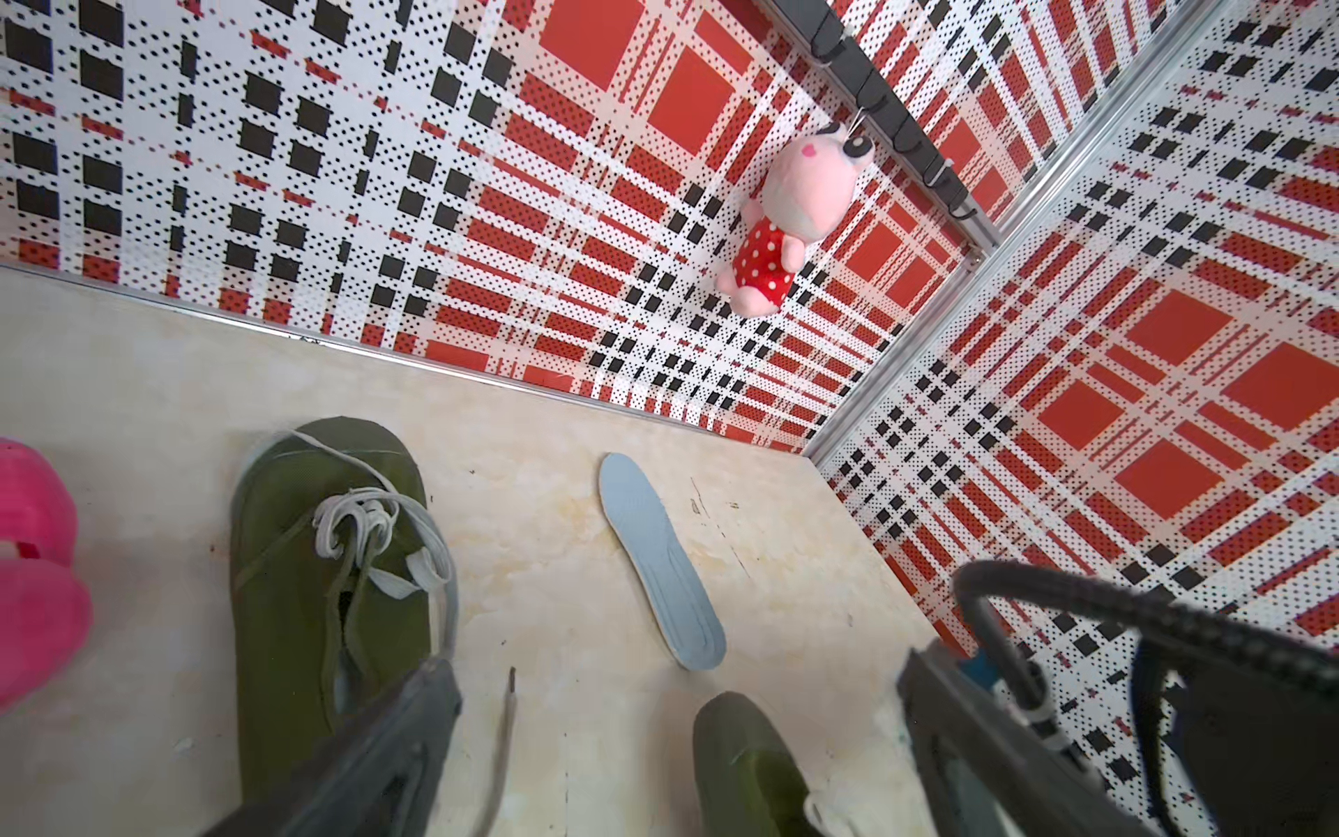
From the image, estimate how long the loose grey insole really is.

approx. 23.1 centimeters

